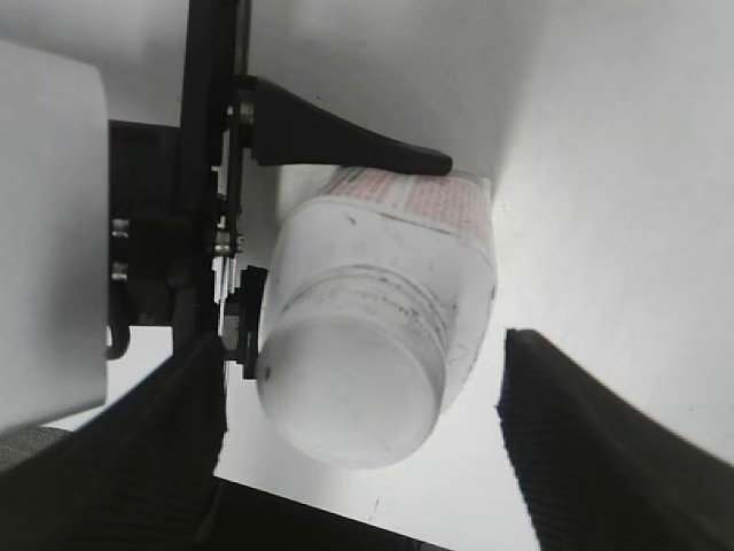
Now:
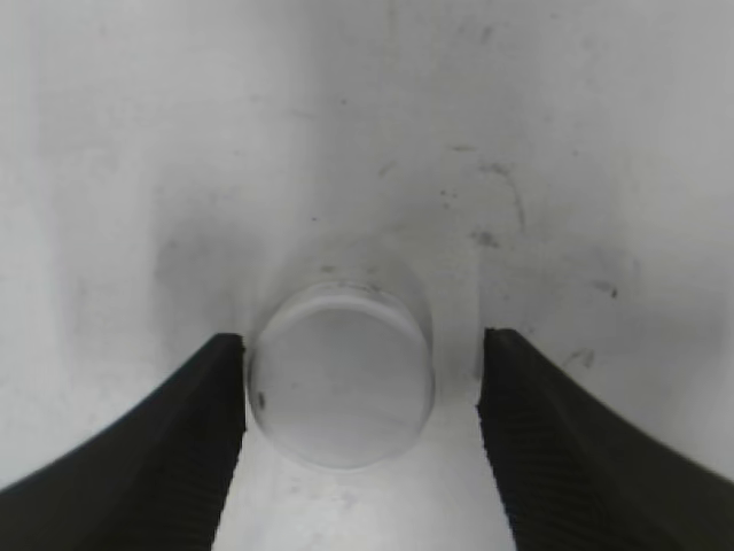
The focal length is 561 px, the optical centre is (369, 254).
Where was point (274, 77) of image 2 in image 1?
out of view
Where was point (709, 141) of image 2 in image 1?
out of view
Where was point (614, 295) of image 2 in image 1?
out of view
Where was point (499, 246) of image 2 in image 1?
out of view
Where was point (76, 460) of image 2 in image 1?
on the gripper
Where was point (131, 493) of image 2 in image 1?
on the gripper
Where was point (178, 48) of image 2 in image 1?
out of view
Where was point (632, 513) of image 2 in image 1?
on the gripper
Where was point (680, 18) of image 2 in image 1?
out of view
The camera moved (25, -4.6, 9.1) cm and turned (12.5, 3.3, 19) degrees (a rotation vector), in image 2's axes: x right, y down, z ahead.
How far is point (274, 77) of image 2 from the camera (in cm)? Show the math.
Same point in image 1: out of view, so can't triangulate
Depth by eye ~ 11.0 cm
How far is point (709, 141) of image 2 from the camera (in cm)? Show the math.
Same point in image 1: out of view, so can't triangulate
Depth by eye ~ 11.0 cm
